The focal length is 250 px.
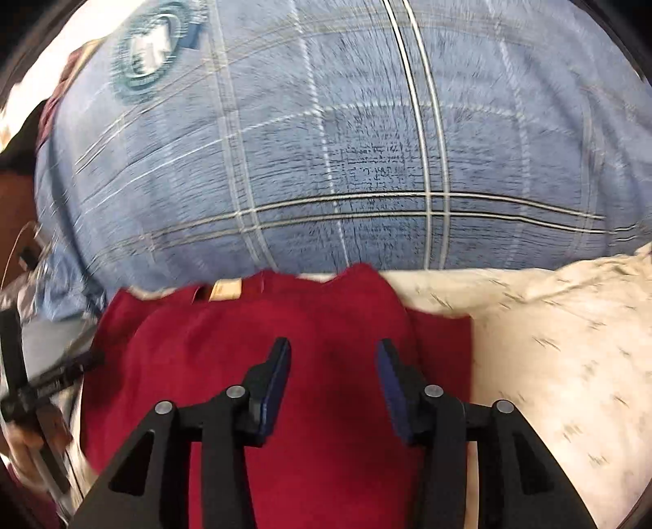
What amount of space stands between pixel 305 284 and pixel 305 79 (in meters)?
0.18

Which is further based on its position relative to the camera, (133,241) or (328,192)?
(133,241)

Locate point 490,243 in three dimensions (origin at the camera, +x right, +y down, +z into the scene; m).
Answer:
(0.144, -0.030, 0.191)

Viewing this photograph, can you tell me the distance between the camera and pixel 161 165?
203mm

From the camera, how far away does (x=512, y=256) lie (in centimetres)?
19.0

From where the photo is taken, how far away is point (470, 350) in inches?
5.70

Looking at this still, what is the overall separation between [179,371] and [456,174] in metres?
0.28

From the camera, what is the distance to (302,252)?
233 mm

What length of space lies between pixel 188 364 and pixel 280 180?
0.570 ft

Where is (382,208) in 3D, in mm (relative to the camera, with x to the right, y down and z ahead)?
(42, -55, 194)

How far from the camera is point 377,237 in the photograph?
0.694ft

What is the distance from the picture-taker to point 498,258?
0.20m

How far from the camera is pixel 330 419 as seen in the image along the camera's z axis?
136 millimetres

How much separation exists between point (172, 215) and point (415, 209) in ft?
0.80

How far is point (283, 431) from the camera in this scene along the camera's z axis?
0.430ft

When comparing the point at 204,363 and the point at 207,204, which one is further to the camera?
the point at 207,204

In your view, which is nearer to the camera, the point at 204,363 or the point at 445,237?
the point at 204,363

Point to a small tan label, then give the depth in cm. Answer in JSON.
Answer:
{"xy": [226, 290], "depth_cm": 23.4}
